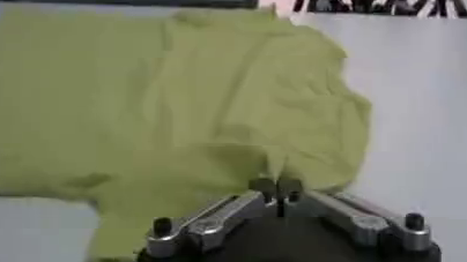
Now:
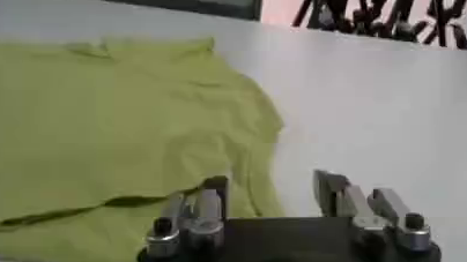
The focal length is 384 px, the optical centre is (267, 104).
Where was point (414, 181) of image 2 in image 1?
[432, 149]
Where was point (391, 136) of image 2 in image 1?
[403, 108]
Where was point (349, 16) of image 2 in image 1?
[347, 1]
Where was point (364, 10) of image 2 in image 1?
out of view
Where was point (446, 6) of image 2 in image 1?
out of view
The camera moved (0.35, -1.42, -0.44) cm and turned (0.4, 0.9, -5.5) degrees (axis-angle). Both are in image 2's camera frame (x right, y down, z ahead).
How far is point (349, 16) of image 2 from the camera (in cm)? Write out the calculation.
In image 1: (347, 1)
Lens distortion: small
With the camera's turn undone = (347, 1) rotated by (-0.4, -0.9, 5.5) degrees = (350, 12)
Parallax in y = 12 - 16 = -4 px, too small to triangulate
Depth ≈ 130.1 cm
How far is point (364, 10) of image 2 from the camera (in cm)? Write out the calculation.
In image 1: out of view, so can't triangulate
Depth ≈ 123.4 cm
